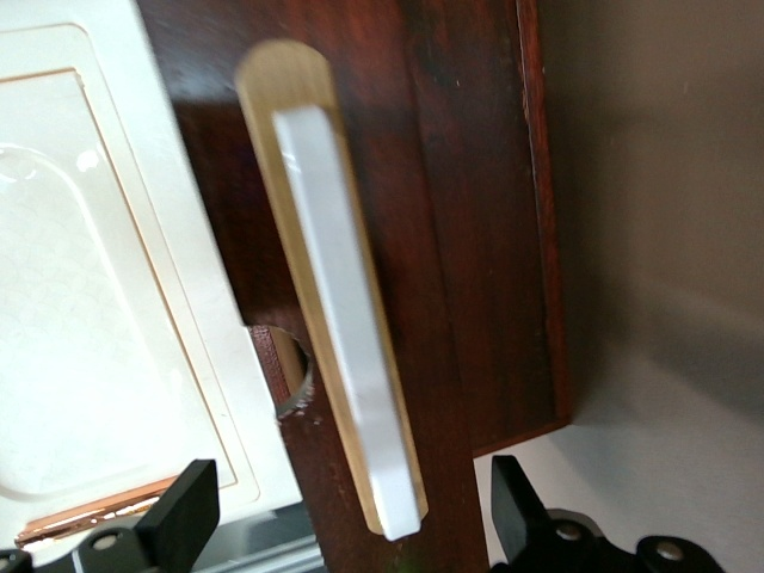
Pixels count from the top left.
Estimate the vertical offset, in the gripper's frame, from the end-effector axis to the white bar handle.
Up: 1.9 inches
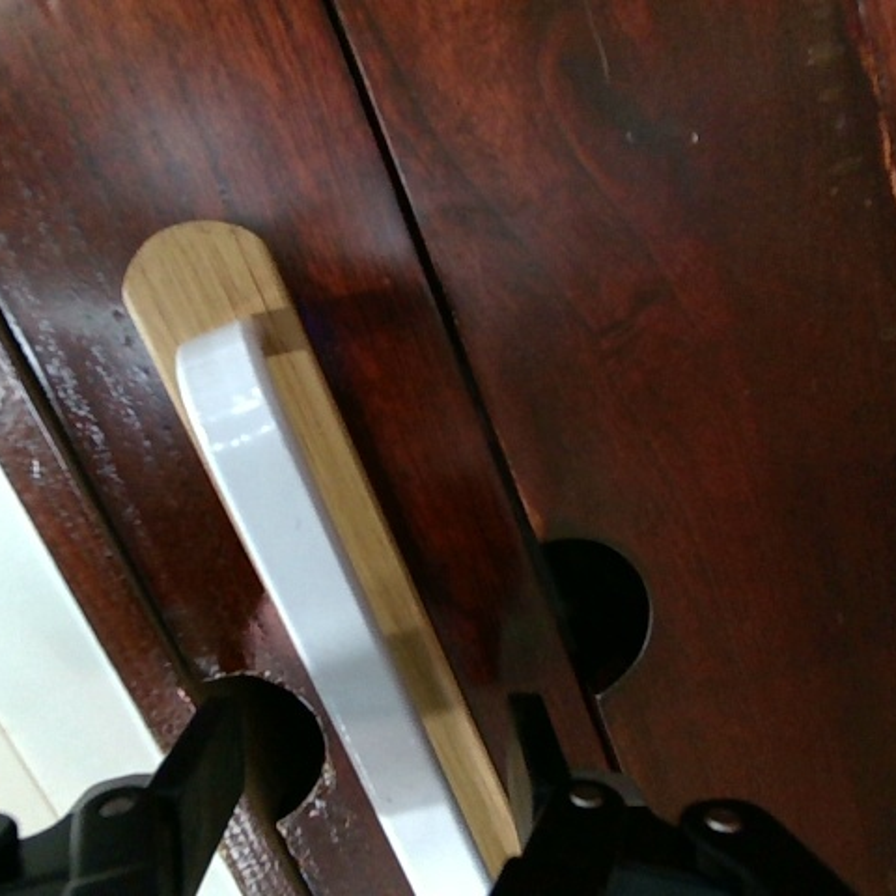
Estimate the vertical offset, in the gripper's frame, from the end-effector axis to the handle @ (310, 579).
Up: 1.5 inches
